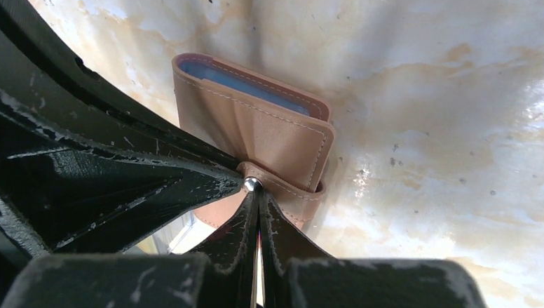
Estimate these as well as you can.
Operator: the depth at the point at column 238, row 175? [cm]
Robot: Roughly 14.2 centimetres.
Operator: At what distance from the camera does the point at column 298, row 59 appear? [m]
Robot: It's about 0.117 metres away.
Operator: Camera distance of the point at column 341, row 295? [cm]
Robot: Somewhere near 3.1 centimetres.
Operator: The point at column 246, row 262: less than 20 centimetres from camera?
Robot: Yes
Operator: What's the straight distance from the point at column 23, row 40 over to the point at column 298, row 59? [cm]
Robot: ~8.4 centimetres
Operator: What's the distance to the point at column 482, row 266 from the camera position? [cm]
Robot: I'd estimate 13.0 centimetres.
